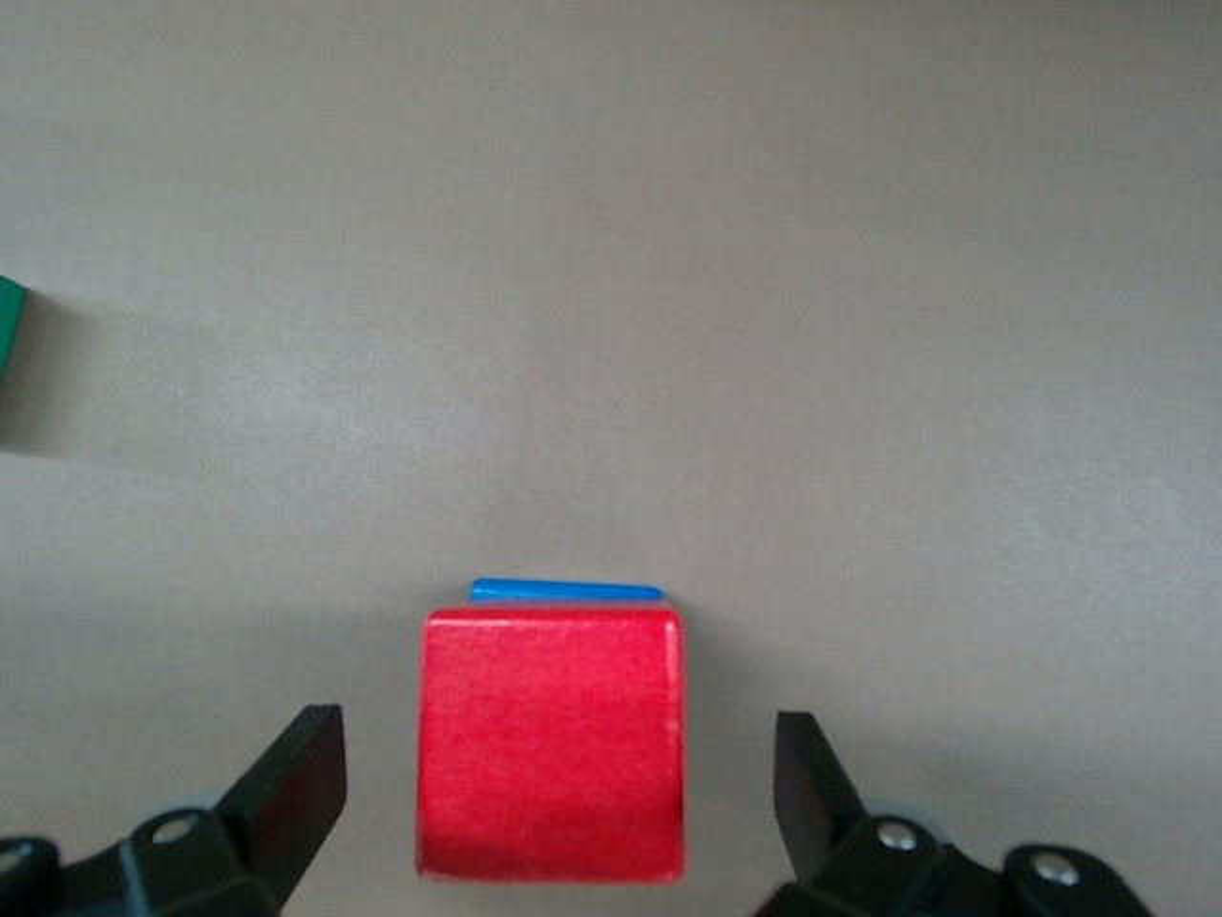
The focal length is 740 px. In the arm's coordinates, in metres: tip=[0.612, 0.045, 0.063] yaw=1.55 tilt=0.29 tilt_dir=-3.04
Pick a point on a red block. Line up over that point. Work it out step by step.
Red block: at (548, 747)
Spot straight below the gripper: (567, 730)
Offset right in the picture ~ 0.000 m
Offset up in the picture ~ 0.003 m
Picture right, in the arm's axes = (cos(yaw), sin(yaw)) = (cos(1.55), sin(1.55)) = (0.021, 1.000)
Picture up, in the arm's axes = (-sin(yaw), cos(yaw)) = (-1.000, 0.021)
Move = offset right * picture right + offset up * picture up = 0.000 * (0.021, 1.000) + 0.003 * (-1.000, 0.021) = (-0.003, 0.000) m
New position = tip + move = (0.612, 0.045) + (-0.003, 0.000) = (0.609, 0.045) m
Distance to move = sqrt((-0.003)**2 + 0.000**2) = 0.003 m
Lined up to begin with (within 0.02 m)? 0.003 < 0.02, so yes
